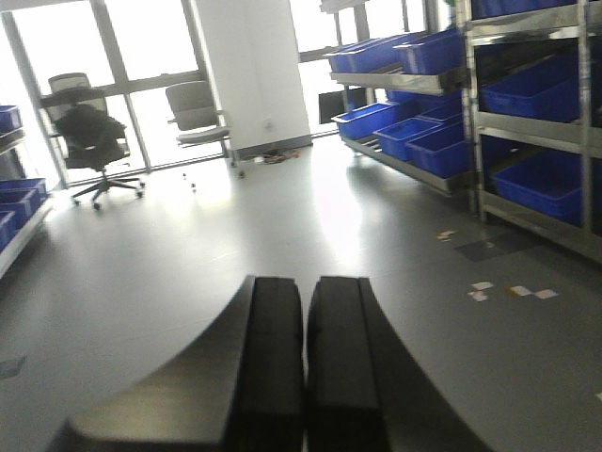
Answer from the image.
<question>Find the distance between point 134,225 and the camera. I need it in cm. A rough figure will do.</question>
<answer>318 cm</answer>
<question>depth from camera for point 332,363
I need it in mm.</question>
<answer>82 mm</answer>
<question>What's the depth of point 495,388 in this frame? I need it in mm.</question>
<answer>1333 mm</answer>
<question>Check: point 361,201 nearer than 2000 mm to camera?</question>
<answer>nope</answer>
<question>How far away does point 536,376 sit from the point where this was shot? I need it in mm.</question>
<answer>1352 mm</answer>
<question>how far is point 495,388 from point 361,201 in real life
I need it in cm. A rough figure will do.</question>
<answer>171 cm</answer>
